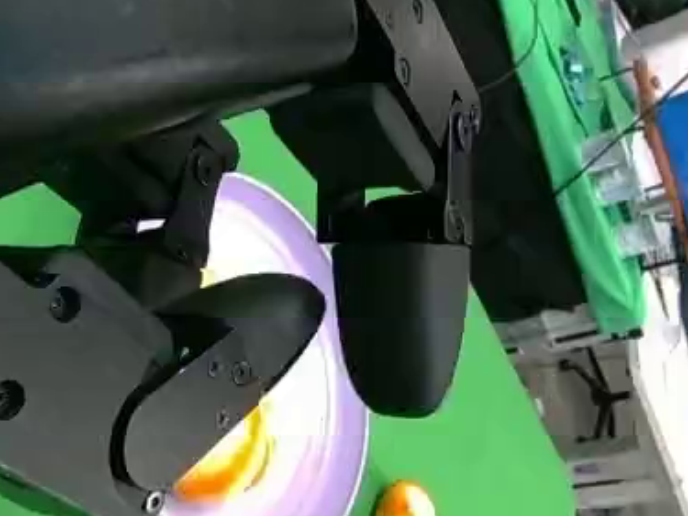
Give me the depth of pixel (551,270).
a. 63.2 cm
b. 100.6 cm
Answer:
b
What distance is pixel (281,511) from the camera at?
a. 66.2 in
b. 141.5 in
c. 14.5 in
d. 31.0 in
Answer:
c
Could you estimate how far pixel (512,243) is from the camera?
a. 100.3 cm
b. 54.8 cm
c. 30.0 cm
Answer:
a
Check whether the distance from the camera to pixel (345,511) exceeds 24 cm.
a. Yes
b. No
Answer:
a
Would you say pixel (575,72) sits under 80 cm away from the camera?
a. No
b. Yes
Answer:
a
